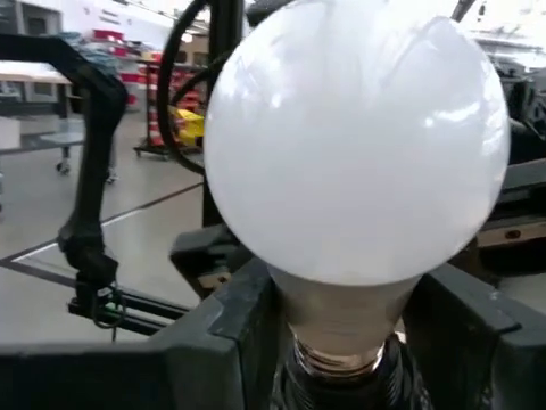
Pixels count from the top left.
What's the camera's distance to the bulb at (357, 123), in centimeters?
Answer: 5.8 cm
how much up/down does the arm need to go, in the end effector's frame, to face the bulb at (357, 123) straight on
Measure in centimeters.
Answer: 4.7 cm up
